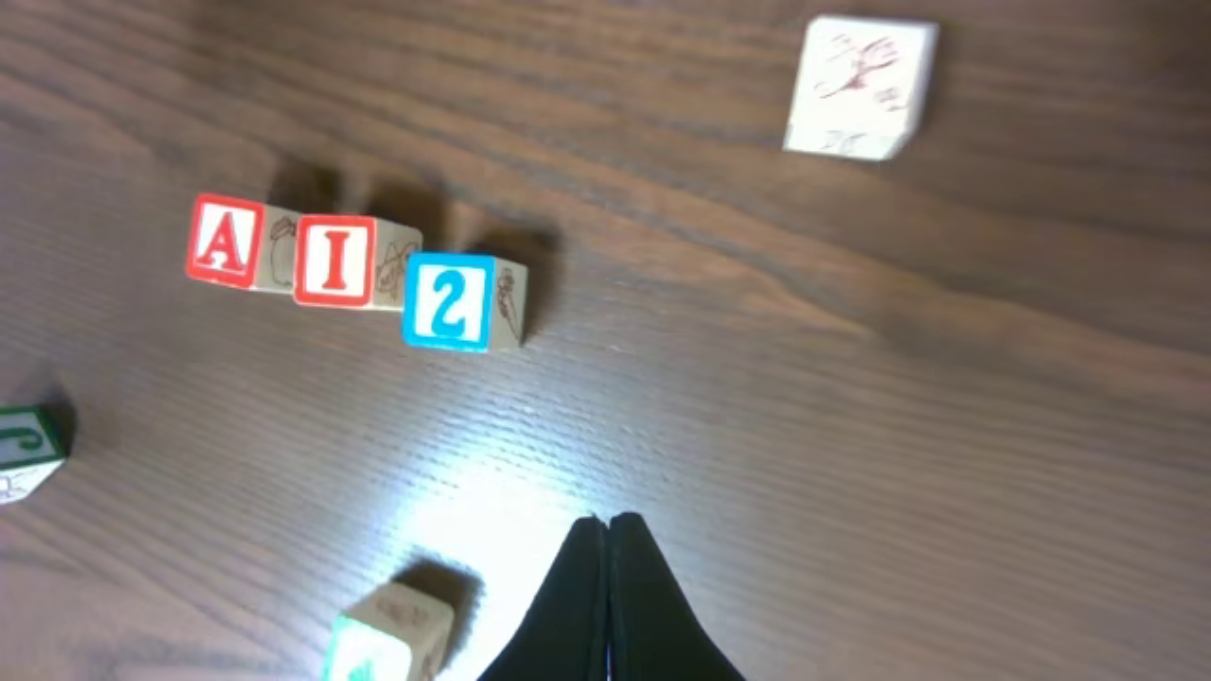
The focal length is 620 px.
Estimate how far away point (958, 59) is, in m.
0.184
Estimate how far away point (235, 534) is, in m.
0.246
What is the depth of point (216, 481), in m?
0.247
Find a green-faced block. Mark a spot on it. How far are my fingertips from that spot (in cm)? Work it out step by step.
Where the fingertips would meet: at (598, 563), depth ~ 9.5 cm
Green-faced block: at (388, 634), depth ~ 19.8 cm
Forward = object depth - fingertip depth = 19.8 - 9.5 = 10.3 cm
Right of the fingertips ~ -6.8 cm
Down from the fingertips ~ 6.2 cm
Distance = sqrt(forward**2 + right**2 + down**2) = sqrt(10.3**2 + (-6.8)**2 + 6.2**2) = 13.8 cm
